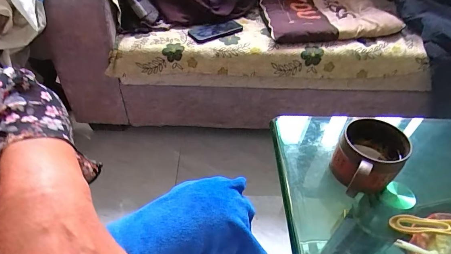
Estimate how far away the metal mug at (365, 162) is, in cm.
47.3
